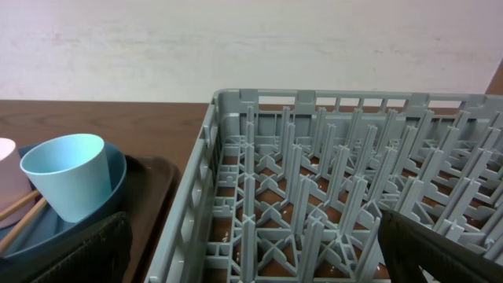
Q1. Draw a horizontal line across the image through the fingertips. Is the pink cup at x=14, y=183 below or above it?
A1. In the image, the pink cup at x=14, y=183 is above the fingertips.

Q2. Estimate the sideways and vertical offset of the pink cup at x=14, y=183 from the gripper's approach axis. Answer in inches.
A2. In the tool frame, pointing the fingers straight at the pink cup at x=14, y=183 calls for a shift of 10.1 inches left and 3.4 inches down.

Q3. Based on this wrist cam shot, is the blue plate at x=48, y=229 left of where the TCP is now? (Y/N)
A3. Y.

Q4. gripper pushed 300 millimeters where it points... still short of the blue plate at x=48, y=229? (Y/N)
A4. N.

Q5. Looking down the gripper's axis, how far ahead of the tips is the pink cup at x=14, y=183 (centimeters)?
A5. Estimated 15.7 centimeters.

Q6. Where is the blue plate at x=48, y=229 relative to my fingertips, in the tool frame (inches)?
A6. The gripper should go 9.0 inches left, 5.5 inches down and 5.7 inches forward.

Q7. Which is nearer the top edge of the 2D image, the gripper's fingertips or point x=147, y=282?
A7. The gripper's fingertips are closer to the top edge than point x=147, y=282.

